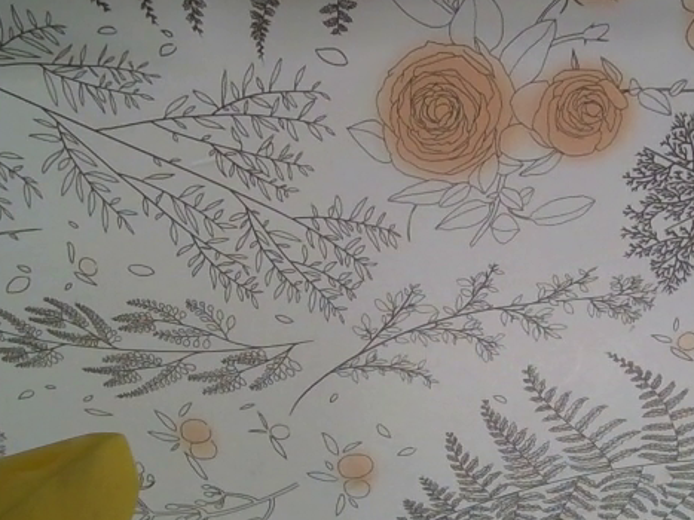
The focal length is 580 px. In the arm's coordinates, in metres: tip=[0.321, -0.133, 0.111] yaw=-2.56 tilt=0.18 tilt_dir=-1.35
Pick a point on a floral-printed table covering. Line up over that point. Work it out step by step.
Floral-printed table covering: at (413, 205)
Going straight down, the gripper lands at: (398, 268)
Offset right in the image ≈ 0.005 m
Offset up in the image ≈ 0.021 m
Image right, in the arm's axes = (cos(yaw), sin(yaw)) = (cos(-2.56), sin(-2.56)) = (-0.836, -0.549)
Image up, in the arm's axes = (-sin(yaw), cos(yaw)) = (0.549, -0.836)
Move = offset right × image right + offset up × image up = 0.005 × (-0.836, -0.549) + 0.021 × (0.549, -0.836) = (0.007, -0.020) m
New position = tip + move = (0.321, -0.133) + (0.007, -0.020) = (0.328, -0.153) m
Distance to move = √(0.007² + (-0.020)²) = 0.021 m
Already lined up (within 0.02 m)? 0.021 ≥ 0.02, so no
